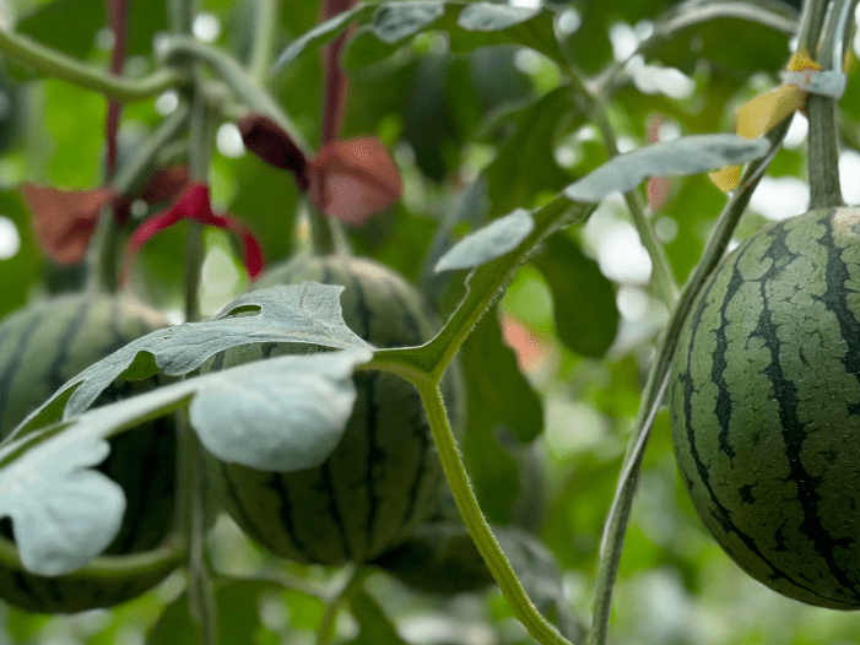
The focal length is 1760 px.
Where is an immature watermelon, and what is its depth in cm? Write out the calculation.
Pixel: (367, 448)
Endpoints: (320, 563), (382, 266)
Size in the image = √((382 − 320)² + (563 − 266)²) = 303 px
Physical size ≈ 12.8 cm
Depth = focal length × physical size ÷ size in the image = 1760 × 12.8 ÷ 303 = 74.3 cm
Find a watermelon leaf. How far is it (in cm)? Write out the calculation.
Pixel: (215, 339)
Endpoints: (14, 432), (337, 302)
Size in the image = √((337 − 14)² + (432 − 302)²) = 348 px
Physical size ≈ 11.6 cm
Depth = focal length × physical size ÷ size in the image = 1760 × 11.6 ÷ 348 = 58.7 cm
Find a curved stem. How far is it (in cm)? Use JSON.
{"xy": [498, 553], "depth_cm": 59.7}
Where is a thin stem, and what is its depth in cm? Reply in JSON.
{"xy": [203, 612], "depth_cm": 78.3}
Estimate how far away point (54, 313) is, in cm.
80.9
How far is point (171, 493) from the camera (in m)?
0.803
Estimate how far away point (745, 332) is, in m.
0.618
